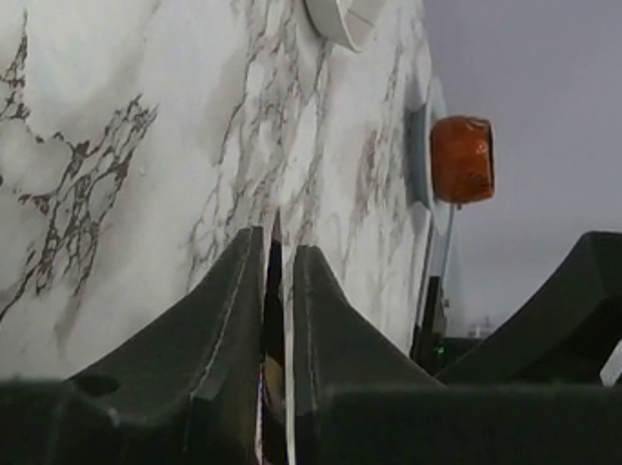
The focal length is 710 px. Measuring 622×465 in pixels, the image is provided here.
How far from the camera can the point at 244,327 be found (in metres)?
0.103

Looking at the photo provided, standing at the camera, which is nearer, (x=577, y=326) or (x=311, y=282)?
(x=311, y=282)

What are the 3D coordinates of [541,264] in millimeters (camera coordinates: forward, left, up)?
(943, -303, -41)

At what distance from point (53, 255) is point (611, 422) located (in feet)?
0.489

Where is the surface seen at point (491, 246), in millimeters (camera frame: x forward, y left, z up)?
(950, -240, -17)

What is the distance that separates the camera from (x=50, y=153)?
16.2 cm

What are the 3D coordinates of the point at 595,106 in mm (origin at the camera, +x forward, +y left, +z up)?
(796, -324, 144)

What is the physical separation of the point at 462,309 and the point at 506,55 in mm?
360

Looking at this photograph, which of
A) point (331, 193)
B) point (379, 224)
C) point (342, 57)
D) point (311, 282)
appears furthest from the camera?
point (379, 224)

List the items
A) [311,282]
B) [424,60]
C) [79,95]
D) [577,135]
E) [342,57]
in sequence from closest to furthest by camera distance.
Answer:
[311,282]
[79,95]
[342,57]
[424,60]
[577,135]

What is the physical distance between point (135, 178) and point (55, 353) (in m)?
0.054

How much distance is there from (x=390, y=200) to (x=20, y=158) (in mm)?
401

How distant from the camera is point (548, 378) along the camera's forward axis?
7.39 inches

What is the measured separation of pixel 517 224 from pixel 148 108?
78.6cm

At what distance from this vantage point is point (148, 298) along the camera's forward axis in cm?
20.3

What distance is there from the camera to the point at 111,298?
186 mm

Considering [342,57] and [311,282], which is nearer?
[311,282]

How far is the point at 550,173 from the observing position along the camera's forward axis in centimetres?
86.4

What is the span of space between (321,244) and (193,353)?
277 mm

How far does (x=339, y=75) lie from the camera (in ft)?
1.318

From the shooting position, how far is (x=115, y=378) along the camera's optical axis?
8.0 centimetres

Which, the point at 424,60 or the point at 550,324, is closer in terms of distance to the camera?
the point at 550,324

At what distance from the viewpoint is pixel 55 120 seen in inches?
6.41
